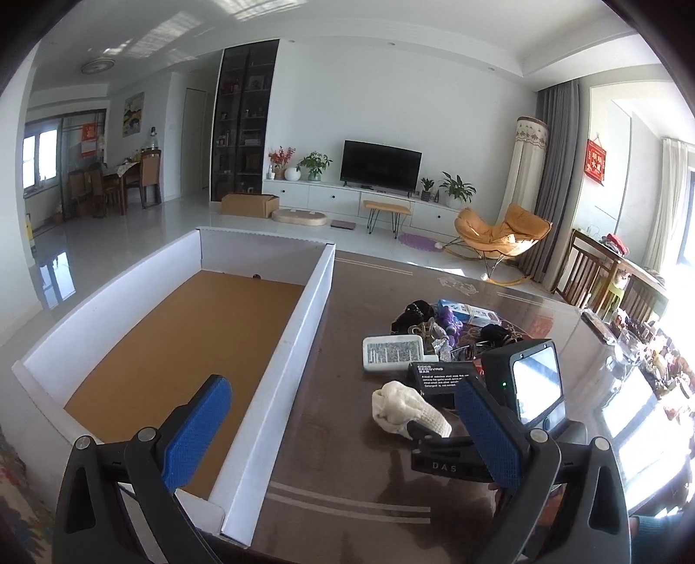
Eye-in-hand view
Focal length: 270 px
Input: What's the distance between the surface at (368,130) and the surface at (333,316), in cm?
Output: 291.5 centimetres
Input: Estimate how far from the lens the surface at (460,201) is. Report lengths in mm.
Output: 2764 millimetres
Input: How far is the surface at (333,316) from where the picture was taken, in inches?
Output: 18.9 inches
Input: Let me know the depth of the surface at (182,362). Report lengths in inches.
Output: 12.6 inches
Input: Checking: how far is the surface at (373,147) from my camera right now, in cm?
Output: 264.6 centimetres
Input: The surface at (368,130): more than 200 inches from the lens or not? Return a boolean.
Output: false
